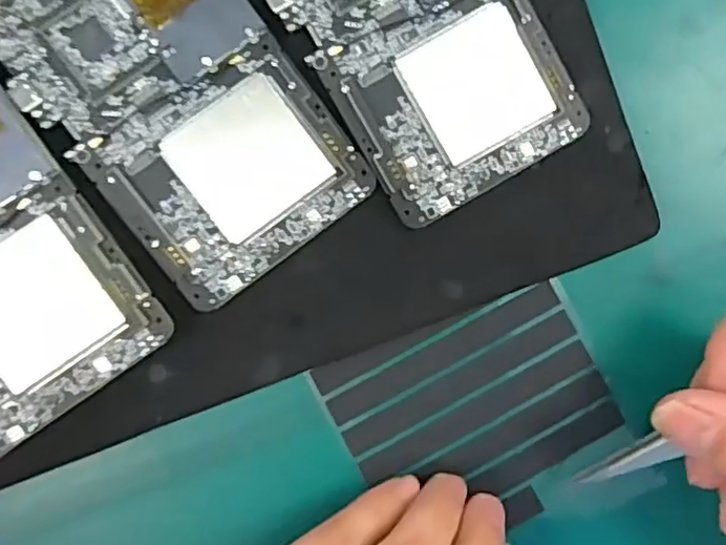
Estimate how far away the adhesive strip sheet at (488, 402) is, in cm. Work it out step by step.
Endpoints: (359, 474), (603, 376)
Real span ~ 9.4 cm
Apparent span = sqrt((603 - 359)**2 + (474 - 376)**2) = 263 px
Focal length ~ 630 px
Depth = focal length * real span / apparent span = 630 * 9.4 / 263 = 22.5 cm
